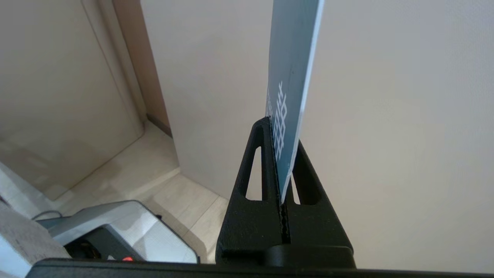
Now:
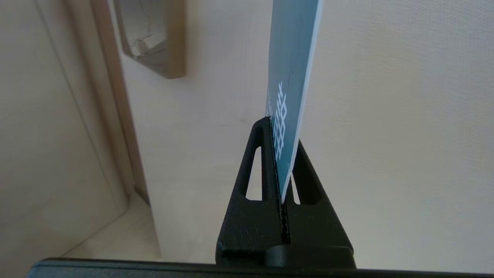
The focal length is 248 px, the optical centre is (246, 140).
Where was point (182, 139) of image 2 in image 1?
out of view
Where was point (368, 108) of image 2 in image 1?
out of view
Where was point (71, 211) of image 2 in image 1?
[97, 126]
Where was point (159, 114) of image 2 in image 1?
out of view
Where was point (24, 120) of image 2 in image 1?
[44, 25]
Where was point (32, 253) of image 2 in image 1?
[72, 162]
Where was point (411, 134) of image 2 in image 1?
out of view
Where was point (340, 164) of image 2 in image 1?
out of view
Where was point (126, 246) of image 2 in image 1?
[147, 161]
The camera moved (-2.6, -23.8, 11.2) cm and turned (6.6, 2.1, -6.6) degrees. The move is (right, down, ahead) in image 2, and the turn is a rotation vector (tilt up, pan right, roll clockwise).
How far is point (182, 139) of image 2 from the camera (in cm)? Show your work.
Same point in image 1: out of view, so can't triangulate
Depth ~ 30.1 cm
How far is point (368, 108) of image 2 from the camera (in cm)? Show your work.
Same point in image 1: out of view, so can't triangulate
Depth ~ 14.6 cm
